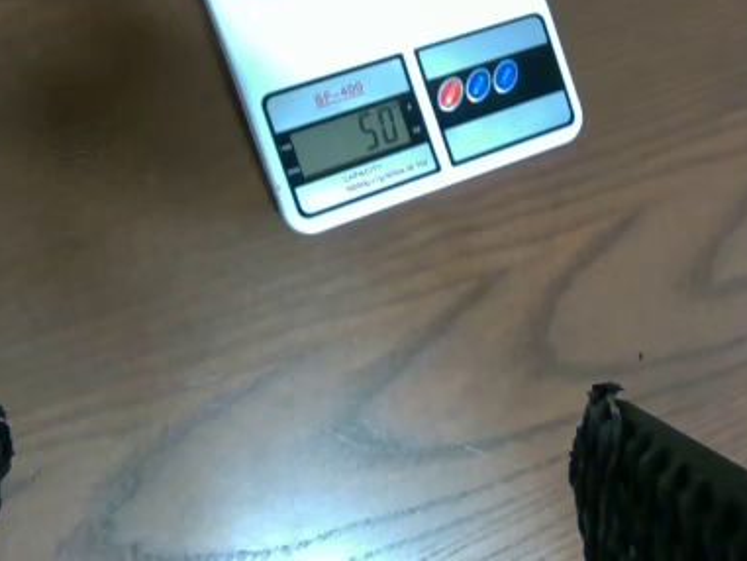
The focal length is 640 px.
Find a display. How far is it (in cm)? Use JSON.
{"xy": [357, 136], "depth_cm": 27.7}
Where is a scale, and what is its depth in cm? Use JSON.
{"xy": [393, 44], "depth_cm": 28.2}
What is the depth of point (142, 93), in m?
0.28
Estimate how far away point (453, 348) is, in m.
0.29
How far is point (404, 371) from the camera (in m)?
0.28
